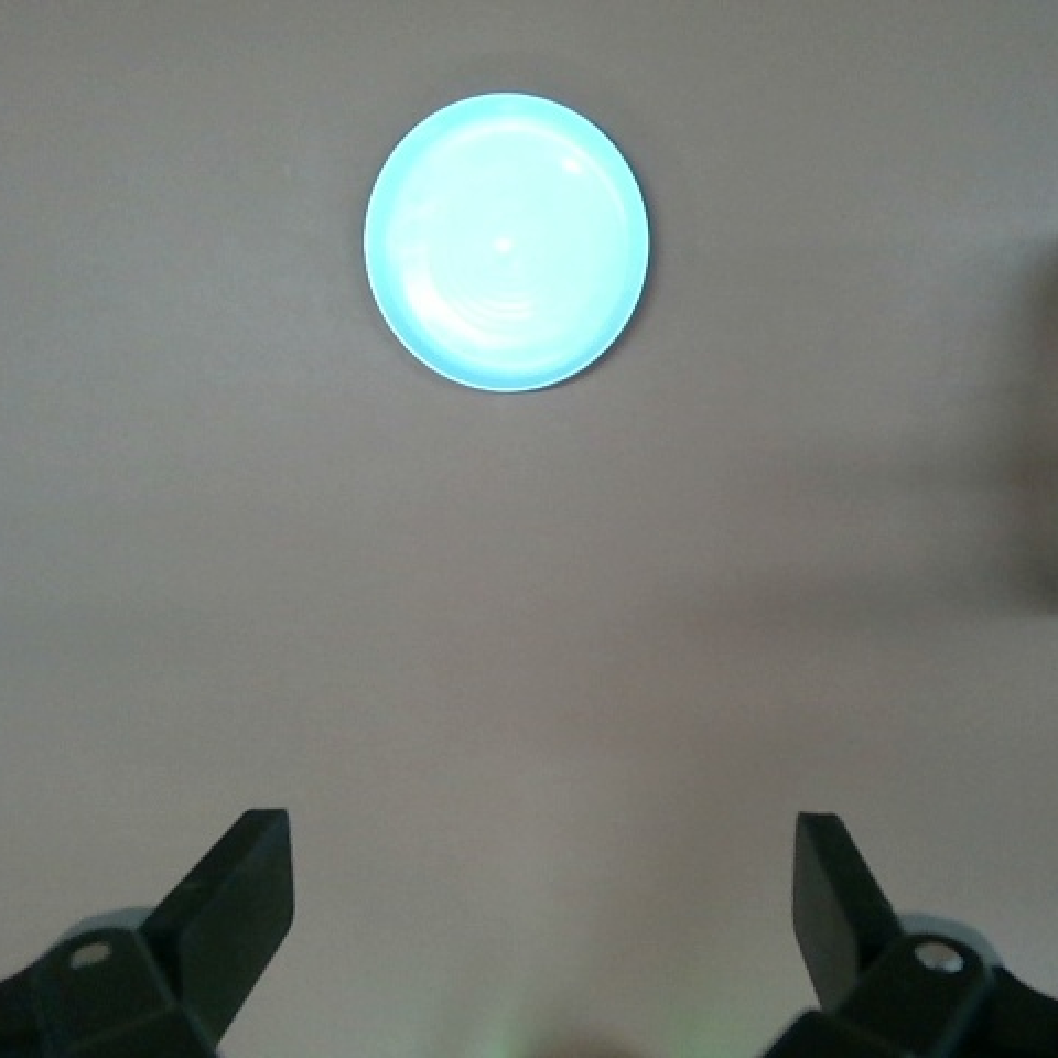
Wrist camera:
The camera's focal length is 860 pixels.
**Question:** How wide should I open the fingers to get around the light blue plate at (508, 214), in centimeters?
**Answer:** Around 18.5 centimeters across.

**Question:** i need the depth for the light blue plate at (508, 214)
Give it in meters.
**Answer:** Roughly 0.560 meters from the viewpoint.

